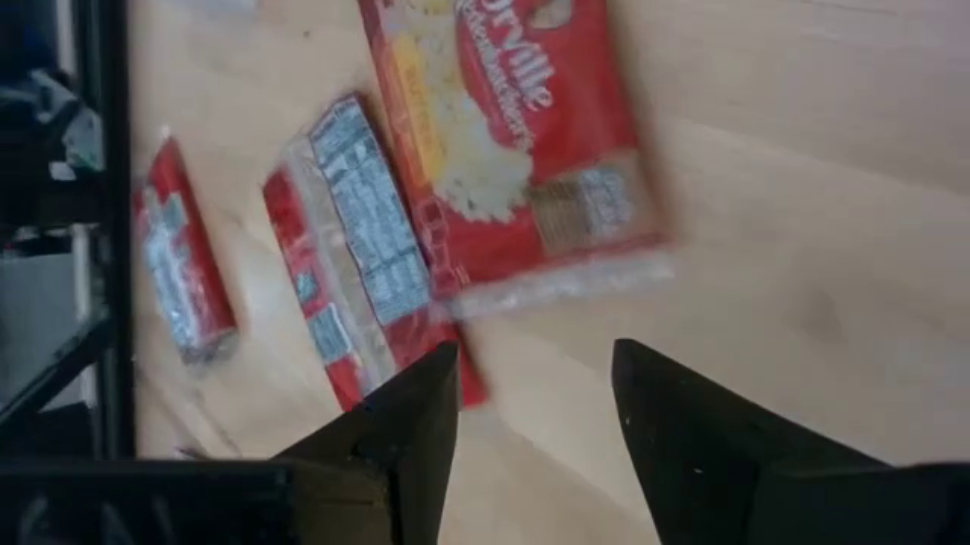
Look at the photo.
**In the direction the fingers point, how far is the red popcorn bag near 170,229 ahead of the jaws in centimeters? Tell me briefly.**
That'd be 27.7 centimeters.

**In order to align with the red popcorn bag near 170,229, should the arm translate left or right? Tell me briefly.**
Confirmed: left.

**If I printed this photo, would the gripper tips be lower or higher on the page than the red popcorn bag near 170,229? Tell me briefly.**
The gripper tips are lower in the photo.

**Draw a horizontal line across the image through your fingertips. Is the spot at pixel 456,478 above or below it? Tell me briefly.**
In the image, the spot at pixel 456,478 is below the fingertips.

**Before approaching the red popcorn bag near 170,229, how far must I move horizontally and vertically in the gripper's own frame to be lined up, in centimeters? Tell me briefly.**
Shift 26.1 centimeters left and 4.5 centimeters down.

